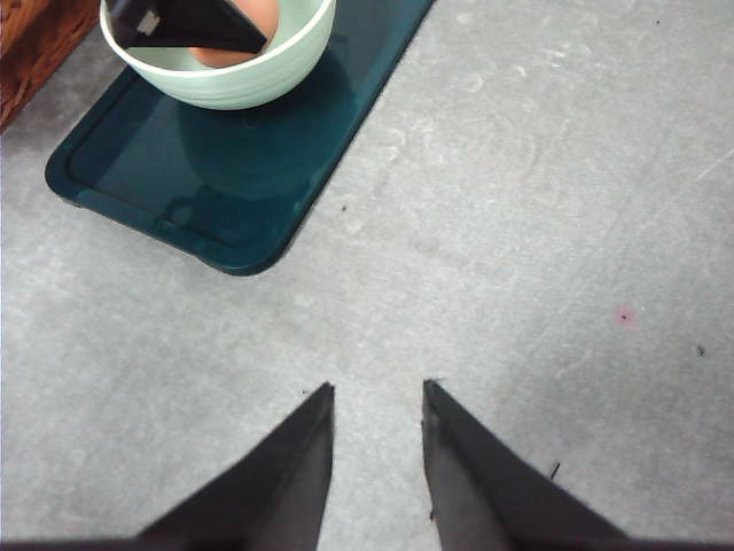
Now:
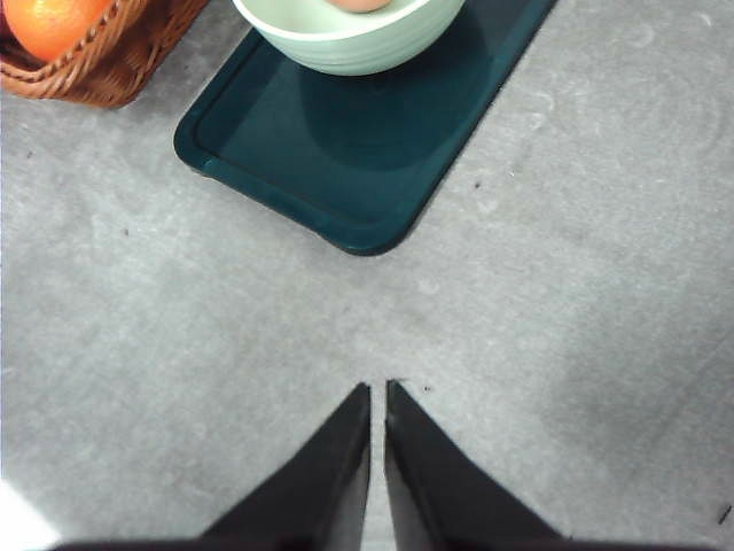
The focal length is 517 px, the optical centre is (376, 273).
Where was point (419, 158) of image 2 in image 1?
[291, 186]
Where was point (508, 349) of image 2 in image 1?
[375, 349]
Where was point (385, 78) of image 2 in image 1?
[258, 115]
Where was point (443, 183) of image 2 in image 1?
[313, 207]
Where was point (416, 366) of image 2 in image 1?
[295, 373]
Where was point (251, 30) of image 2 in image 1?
[126, 68]
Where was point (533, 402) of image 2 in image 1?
[398, 393]
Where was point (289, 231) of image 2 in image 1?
[168, 256]
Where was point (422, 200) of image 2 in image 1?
[295, 222]
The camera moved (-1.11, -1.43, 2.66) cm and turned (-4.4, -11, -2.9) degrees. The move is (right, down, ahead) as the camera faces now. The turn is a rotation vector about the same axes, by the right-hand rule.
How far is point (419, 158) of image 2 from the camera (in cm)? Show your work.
In image 1: (291, 186)
Lens distortion: small
Without the rotation = (291, 186) rotated by (4.4, 11, 2.9) degrees = (396, 144)
Disparity in x = 396 − 419 = -23 px
Pixels from centre = 396 − 376 = 20 px
Depth = (focal length × move right − pixels from centre × move ahead) / disparity = (517 × (-1.11) − 20 × 2.66) / (-23) = (-573.87 − 53.2) / (-23) = -627.07 / (-23) = 27.3 cm
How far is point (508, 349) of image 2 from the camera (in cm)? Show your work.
In image 1: (375, 349)
Lens distortion: small
Without the rotation = (375, 349) rotated by (4.4, 11, 2.9) degrees = (472, 312)
Disparity in y = 312 − 349 = -37 px
Pixels from centre = 312 − 273 = 39 px
Depth = (focal length × move down − pixels from centre × move ahead) / disparity = (517 × (-1.43) − 39 × 2.66) / (-37) = (-739.31 − 103.74) / (-37) = -843.05 / (-37) = 22.8 cm
